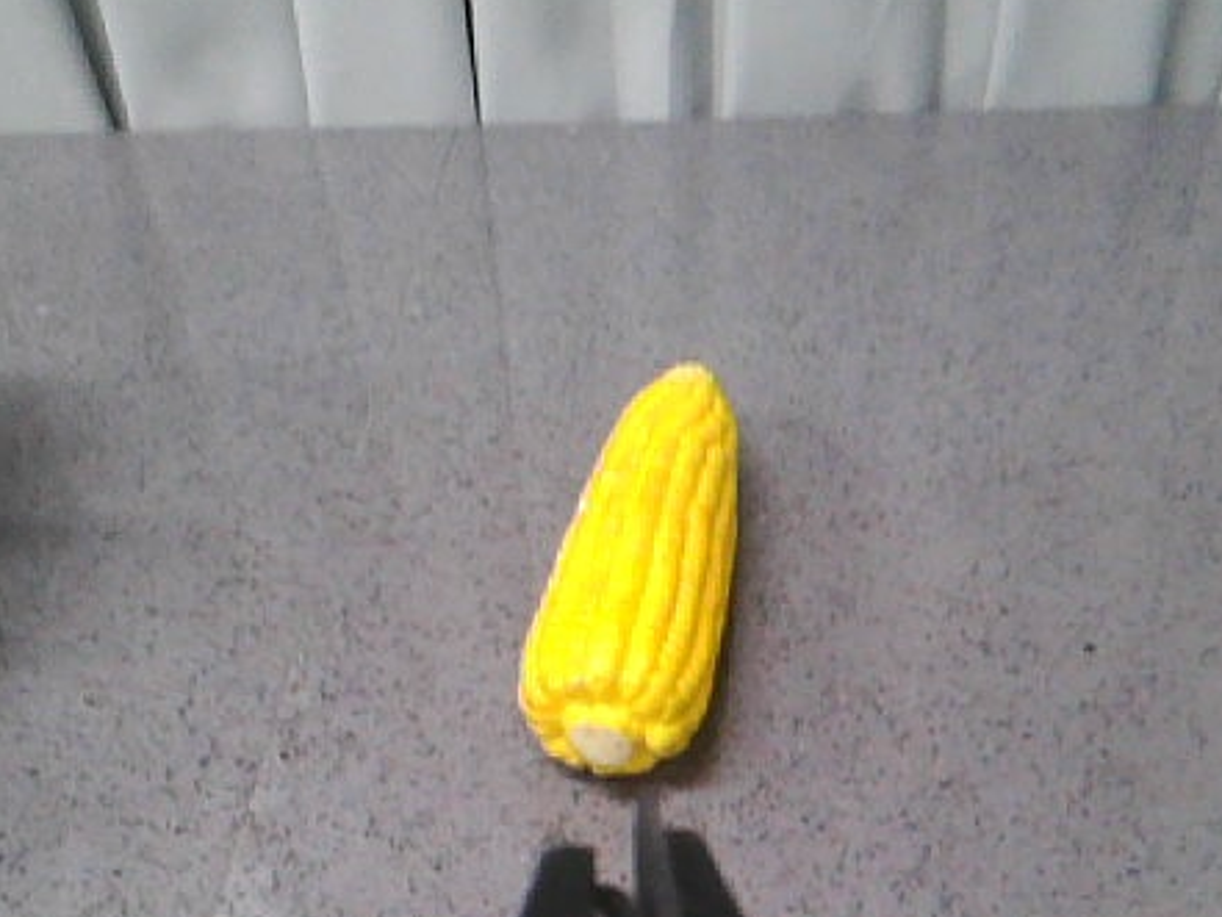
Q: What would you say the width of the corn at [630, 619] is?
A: ~4.9 centimeters.
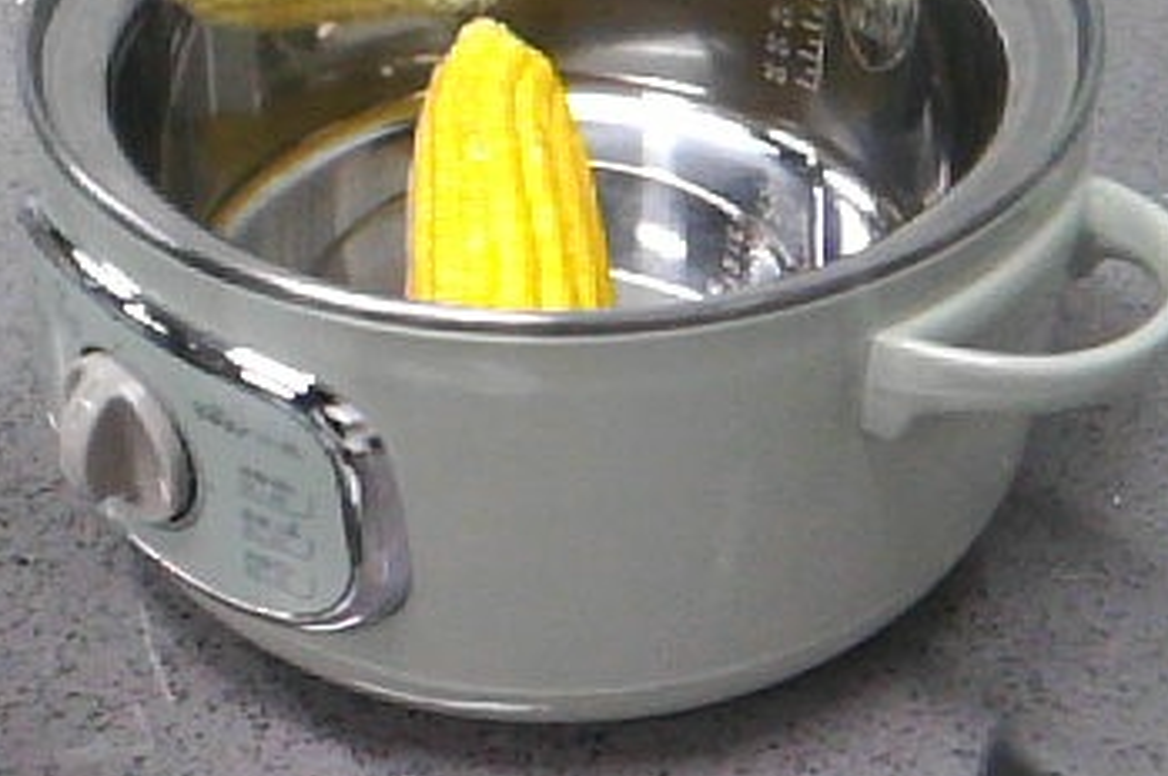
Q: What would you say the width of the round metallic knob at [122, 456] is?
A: ~3.5 centimeters.
